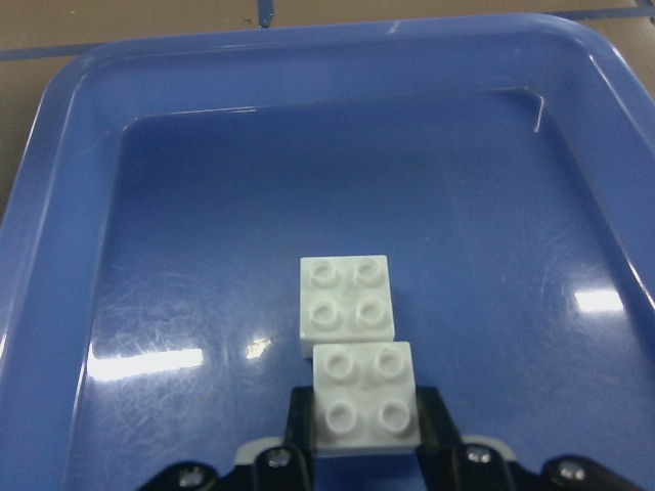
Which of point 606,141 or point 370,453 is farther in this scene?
point 606,141

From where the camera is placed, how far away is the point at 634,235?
0.194 meters

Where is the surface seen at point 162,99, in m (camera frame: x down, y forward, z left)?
(-0.073, 0.238, 0.084)

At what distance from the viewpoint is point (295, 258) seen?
0.198 meters

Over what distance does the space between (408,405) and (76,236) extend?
0.144 meters

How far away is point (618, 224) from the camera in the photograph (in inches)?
7.90

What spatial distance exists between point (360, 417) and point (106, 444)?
0.087m

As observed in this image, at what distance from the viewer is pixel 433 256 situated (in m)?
0.198

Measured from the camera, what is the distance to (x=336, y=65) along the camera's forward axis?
23.6 cm

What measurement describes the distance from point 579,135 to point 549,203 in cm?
4.0

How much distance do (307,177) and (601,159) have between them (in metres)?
0.132

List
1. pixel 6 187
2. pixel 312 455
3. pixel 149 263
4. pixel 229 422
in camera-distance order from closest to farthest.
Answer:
pixel 312 455 < pixel 229 422 < pixel 149 263 < pixel 6 187

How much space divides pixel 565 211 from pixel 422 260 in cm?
7.0

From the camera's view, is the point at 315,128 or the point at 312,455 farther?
the point at 315,128

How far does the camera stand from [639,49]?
0.276 meters

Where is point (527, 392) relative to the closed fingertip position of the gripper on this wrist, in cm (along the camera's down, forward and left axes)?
(-0.6, 0.8, -5.8)

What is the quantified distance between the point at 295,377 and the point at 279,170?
9.9 centimetres

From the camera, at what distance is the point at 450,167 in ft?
0.737

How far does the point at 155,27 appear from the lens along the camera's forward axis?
288mm

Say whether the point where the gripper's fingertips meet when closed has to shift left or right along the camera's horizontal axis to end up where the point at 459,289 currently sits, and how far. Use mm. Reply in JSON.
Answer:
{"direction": "right", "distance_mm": 40}

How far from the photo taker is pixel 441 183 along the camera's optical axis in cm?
21.9

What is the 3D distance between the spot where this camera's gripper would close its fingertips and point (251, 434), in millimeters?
39

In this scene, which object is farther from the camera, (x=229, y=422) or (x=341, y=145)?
(x=341, y=145)

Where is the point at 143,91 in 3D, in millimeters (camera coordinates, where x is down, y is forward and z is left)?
(-76, 235, 92)

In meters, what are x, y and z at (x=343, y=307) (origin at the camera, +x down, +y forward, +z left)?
(0.021, 0.164, -0.005)

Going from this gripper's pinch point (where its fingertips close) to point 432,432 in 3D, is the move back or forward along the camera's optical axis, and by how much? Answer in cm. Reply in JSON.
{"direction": "back", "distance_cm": 2.9}

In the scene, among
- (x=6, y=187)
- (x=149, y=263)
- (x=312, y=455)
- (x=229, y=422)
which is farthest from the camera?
(x=6, y=187)
